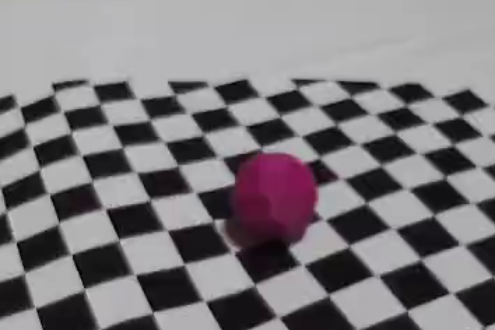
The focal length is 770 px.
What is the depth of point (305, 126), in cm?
36.5
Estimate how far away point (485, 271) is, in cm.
28.5
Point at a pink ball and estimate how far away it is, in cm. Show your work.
Position in the image: (276, 189)
Opposite edges: (272, 237), (277, 152)
Apparent size = sqrt((277 - 272)**2 + (237 - 152)**2) = 85 px
Physical size ~ 3.2 cm
Depth = focal length * physical size / apparent size = 770 * 3.2 / 85 = 29.0 cm
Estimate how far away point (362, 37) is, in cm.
43.7
